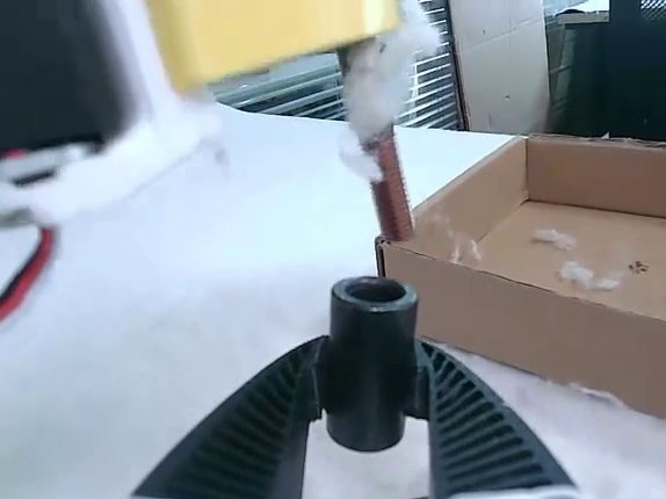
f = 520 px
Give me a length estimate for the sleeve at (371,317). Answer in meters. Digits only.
0.043

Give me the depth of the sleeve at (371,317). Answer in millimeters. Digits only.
118

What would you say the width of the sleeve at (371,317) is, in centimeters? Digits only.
2.2

